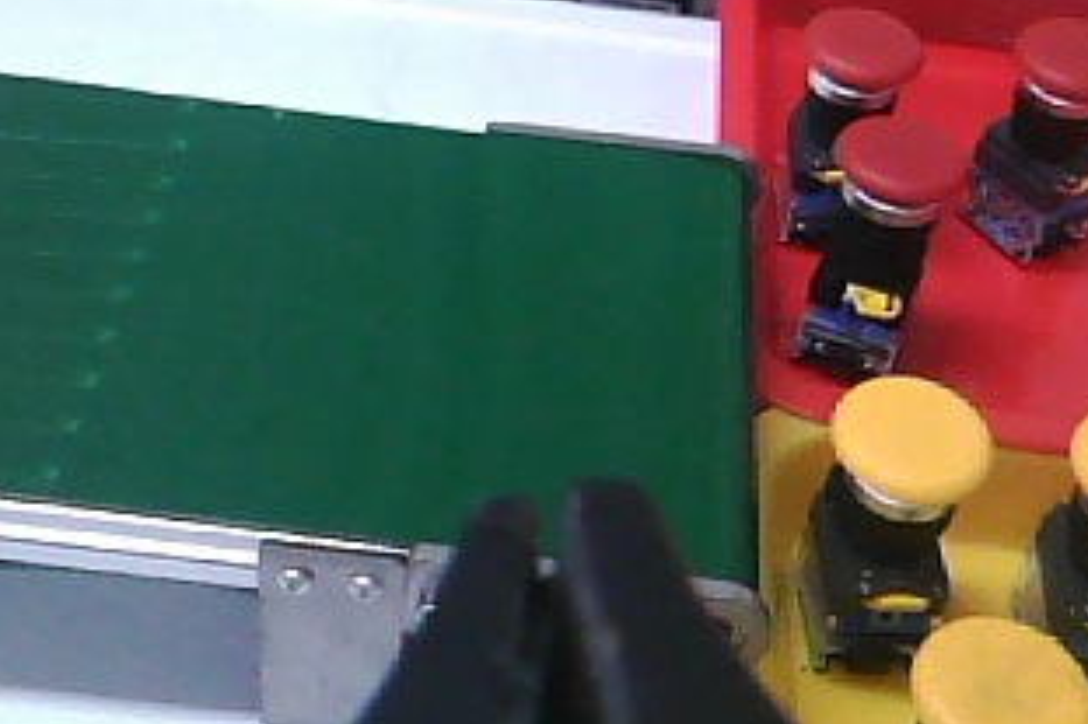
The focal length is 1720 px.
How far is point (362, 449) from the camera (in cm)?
40.2
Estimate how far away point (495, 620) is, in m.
0.093
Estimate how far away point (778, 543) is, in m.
0.461
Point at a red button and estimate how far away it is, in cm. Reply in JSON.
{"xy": [858, 47], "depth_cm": 53.0}
